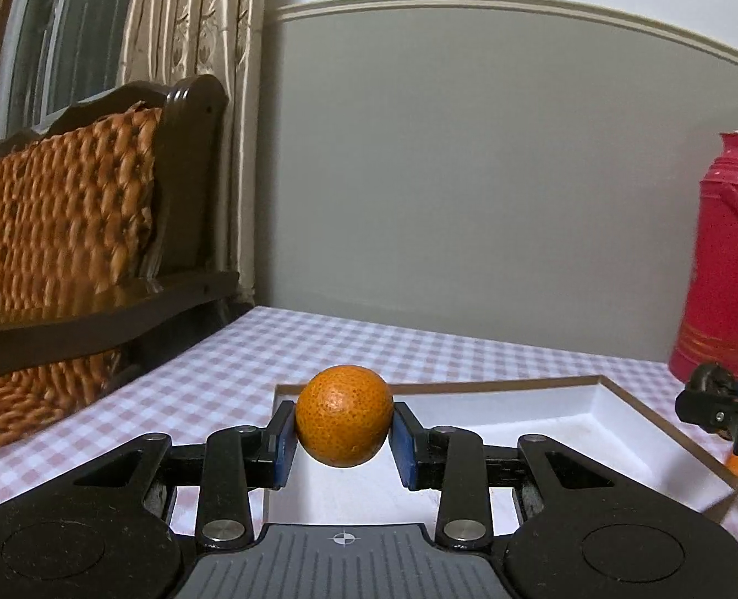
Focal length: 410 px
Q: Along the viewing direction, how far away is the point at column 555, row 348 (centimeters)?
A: The depth is 61.3 centimeters.
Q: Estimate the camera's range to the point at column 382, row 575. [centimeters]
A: 5.0 centimeters from the camera.
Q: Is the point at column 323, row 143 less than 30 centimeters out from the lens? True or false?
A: False
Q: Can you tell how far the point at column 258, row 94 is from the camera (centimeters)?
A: Looks like 61.7 centimeters.
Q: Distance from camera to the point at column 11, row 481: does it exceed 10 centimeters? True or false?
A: True
